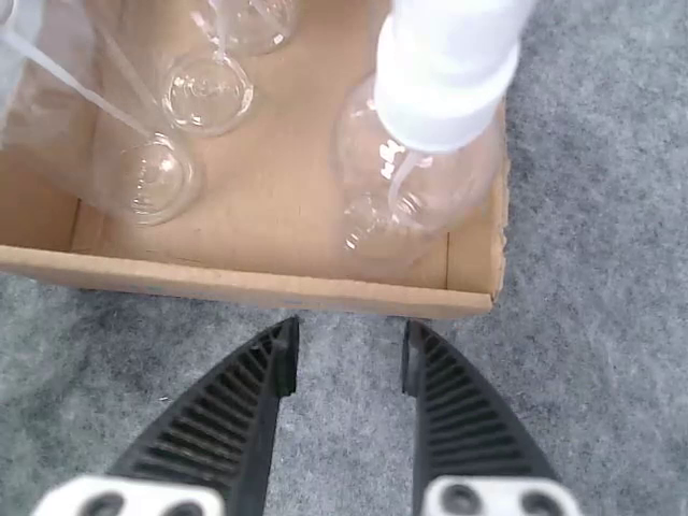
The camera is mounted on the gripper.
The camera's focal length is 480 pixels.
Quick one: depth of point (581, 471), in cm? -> 19.1 centimeters
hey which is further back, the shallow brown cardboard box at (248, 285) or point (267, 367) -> the shallow brown cardboard box at (248, 285)
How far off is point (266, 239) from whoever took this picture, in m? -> 0.199 meters
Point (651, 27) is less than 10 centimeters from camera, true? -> no
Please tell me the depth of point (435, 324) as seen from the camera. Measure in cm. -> 19.9 centimeters
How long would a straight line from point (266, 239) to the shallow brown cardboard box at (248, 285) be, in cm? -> 6.1 centimeters
